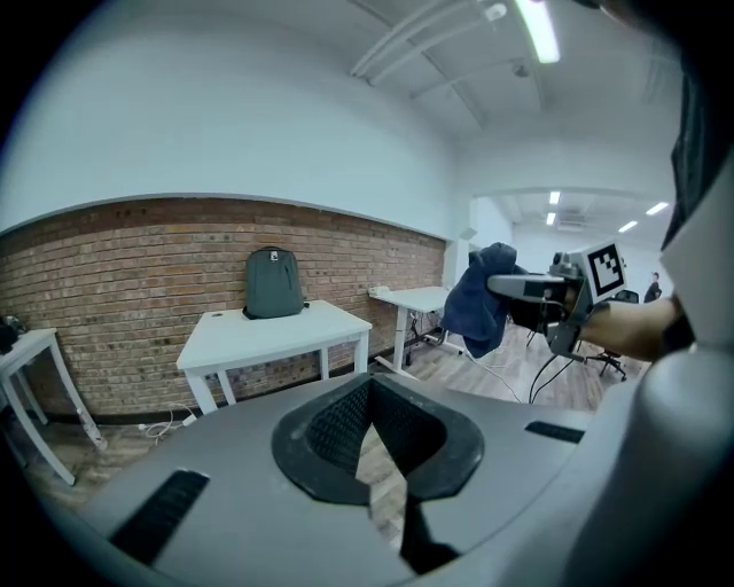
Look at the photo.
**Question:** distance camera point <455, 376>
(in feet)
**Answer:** around 4.9 feet

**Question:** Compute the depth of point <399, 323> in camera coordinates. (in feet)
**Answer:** around 4.8 feet

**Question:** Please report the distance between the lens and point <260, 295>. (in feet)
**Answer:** around 2.6 feet

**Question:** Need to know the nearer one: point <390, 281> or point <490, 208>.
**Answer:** point <390, 281>

